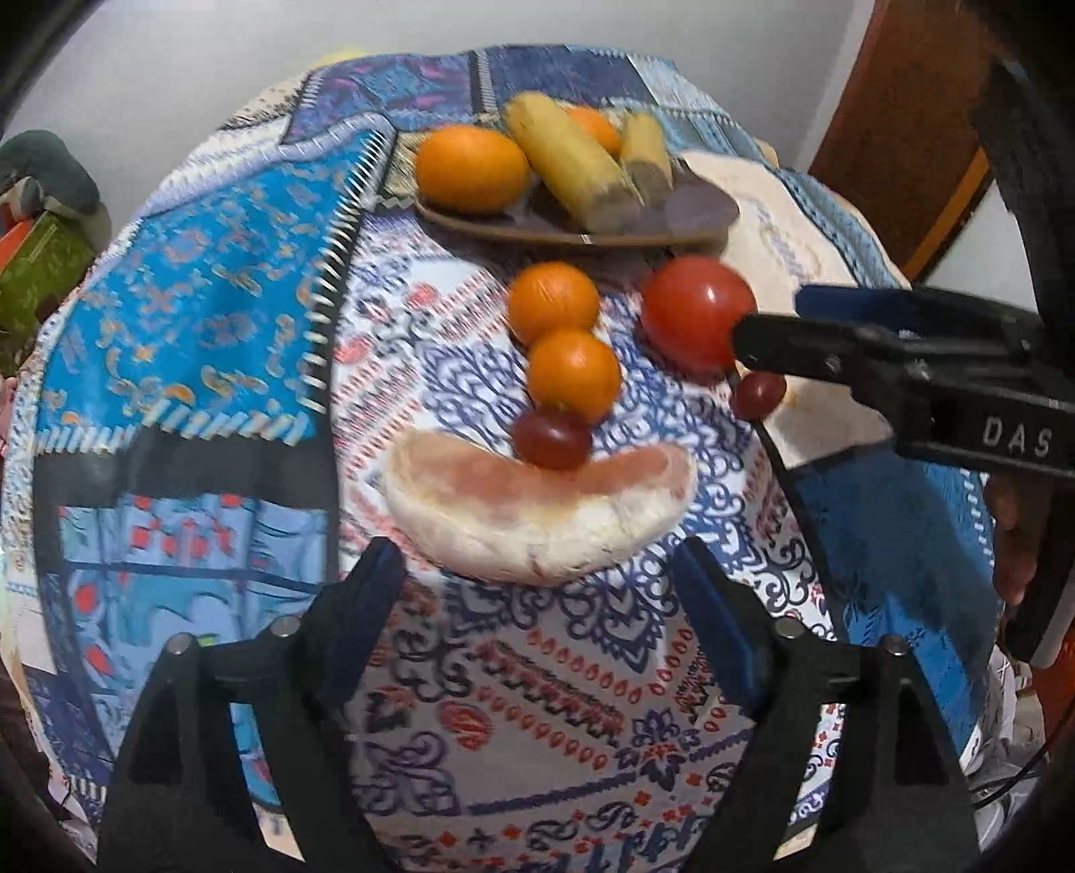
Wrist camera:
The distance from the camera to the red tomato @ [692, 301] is 14.1 centimetres.
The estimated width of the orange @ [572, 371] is 3.2 centimetres.
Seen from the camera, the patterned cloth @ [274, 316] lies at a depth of 16.2 centimetres.
